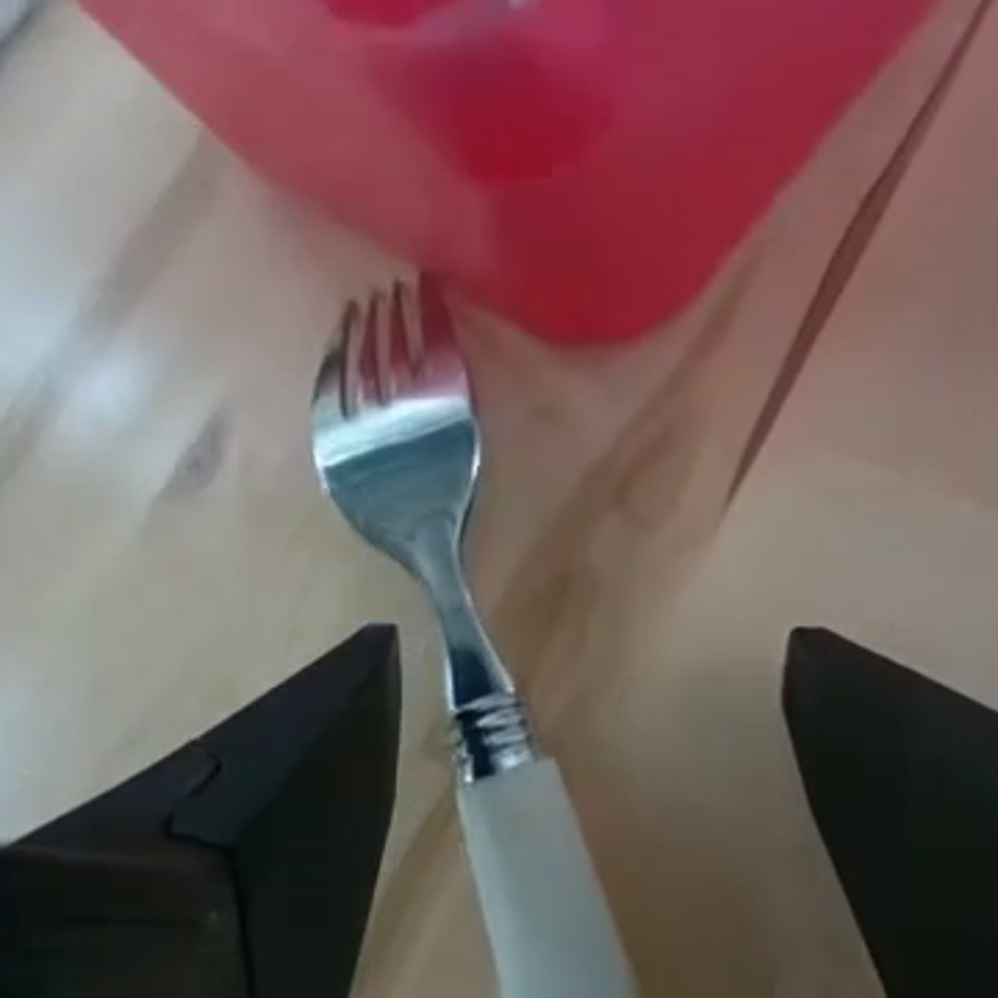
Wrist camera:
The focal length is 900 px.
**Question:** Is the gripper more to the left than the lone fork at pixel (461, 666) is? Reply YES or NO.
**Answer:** NO.

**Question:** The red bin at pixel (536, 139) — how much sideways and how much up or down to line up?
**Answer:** Left 0.8 centimetres, up 5.9 centimetres.

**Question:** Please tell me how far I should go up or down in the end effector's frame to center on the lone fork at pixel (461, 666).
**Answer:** Down 0.7 centimetres.

